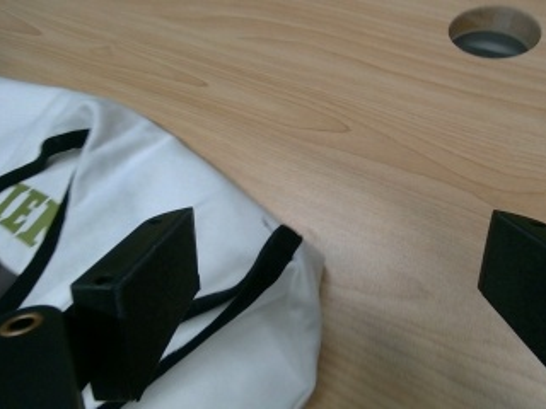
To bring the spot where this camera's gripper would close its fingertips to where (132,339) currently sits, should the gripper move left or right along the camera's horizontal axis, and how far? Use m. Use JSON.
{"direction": "left", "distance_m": 0.044}

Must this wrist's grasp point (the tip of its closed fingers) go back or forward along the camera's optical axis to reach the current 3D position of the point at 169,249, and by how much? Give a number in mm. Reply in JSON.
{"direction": "back", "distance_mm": 26}

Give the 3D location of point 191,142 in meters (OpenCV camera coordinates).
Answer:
(-0.045, -0.035, 0.211)

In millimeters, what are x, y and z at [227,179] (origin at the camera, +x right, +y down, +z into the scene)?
(-22, -12, 186)

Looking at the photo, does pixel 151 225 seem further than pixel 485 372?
No

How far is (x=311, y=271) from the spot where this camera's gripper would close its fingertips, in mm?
44

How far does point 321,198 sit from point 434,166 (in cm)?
5.5

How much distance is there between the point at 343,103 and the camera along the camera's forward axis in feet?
0.662

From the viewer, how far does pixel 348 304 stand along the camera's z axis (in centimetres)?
14.5

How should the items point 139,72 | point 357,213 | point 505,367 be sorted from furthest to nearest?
point 139,72
point 357,213
point 505,367

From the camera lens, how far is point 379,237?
156 millimetres

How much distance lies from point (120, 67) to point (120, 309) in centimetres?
24.2

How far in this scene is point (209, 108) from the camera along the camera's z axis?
22.3cm

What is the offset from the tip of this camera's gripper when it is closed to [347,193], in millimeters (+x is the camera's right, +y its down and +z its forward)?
(16, -12, 60)

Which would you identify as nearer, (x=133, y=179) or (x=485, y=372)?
(x=485, y=372)

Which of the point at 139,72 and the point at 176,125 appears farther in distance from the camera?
the point at 139,72

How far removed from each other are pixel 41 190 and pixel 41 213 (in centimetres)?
1.8

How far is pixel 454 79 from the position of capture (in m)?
0.193

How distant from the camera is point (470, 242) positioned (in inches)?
5.74

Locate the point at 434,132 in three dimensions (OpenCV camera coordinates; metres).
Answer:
(0.081, -0.036, 0.178)

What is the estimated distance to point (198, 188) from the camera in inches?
7.24

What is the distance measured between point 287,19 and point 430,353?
0.739 feet

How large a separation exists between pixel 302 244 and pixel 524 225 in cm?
8.9

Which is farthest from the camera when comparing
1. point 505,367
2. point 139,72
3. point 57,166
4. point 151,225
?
point 139,72

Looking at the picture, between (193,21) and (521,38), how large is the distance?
221mm

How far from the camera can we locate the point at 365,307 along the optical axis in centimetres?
14.2

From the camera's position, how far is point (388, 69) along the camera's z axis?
0.684 feet
